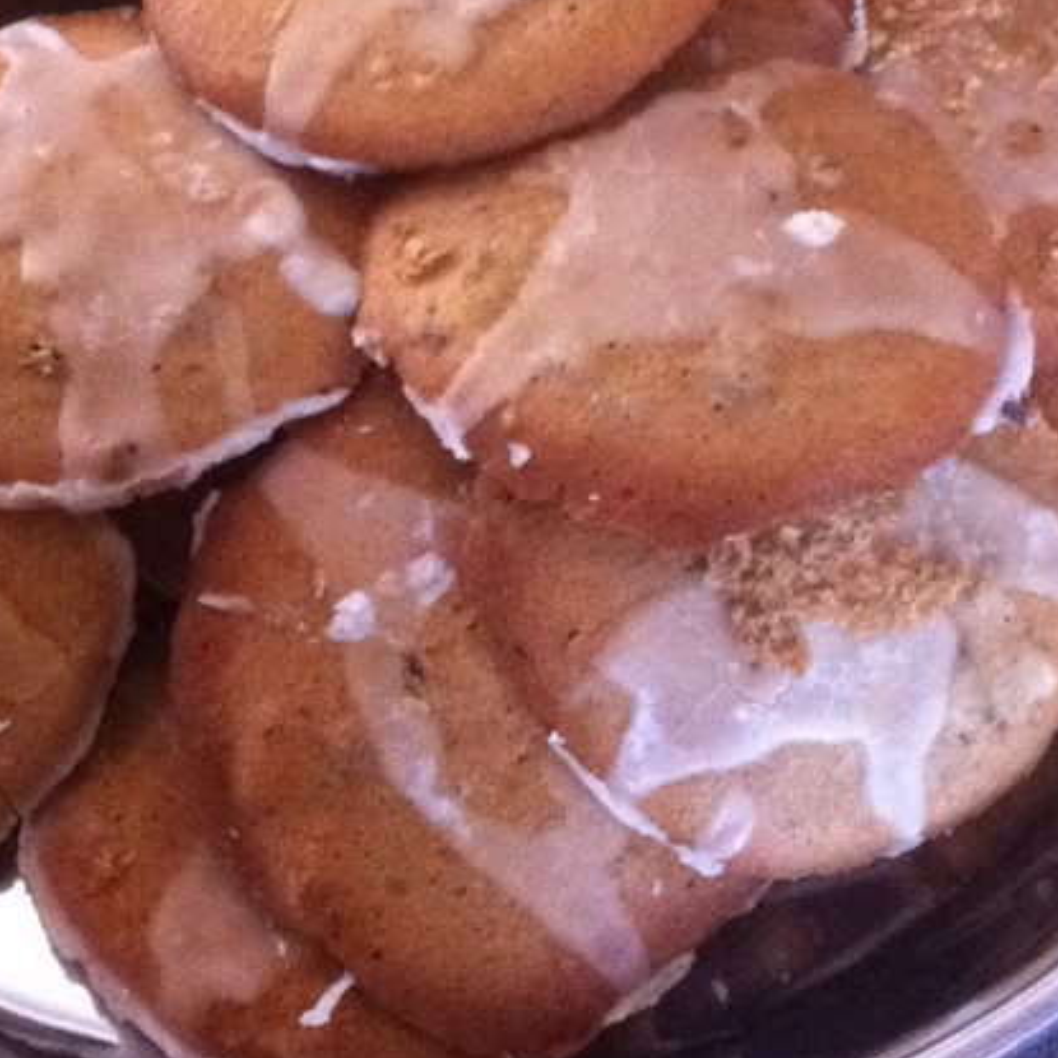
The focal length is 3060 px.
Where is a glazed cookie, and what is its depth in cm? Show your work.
Location: (411, 758)
Edges: (248, 478), (579, 1043)
Apparent size = √((579 − 248)² + (1043 − 478)²) = 655 px
True size ≈ 7.6 cm
Distance = focal length × true size / apparent size = 3060 × 7.6 / 655 = 35.5 cm
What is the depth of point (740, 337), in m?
0.338
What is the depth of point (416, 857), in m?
0.353
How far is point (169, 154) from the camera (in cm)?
36.1
